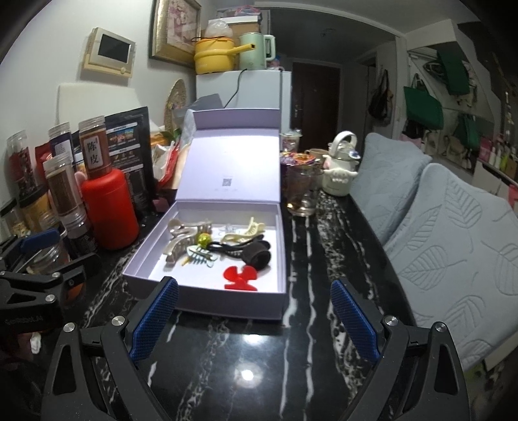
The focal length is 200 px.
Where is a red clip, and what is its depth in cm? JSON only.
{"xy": [249, 274], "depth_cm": 26.9}
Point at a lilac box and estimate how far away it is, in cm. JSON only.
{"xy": [230, 177], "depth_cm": 42.1}
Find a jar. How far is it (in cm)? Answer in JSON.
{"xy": [97, 142], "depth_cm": 26.0}
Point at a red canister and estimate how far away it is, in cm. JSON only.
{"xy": [106, 196], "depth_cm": 29.1}
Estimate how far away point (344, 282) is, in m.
0.104
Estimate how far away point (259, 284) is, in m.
0.294
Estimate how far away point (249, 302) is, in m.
0.226
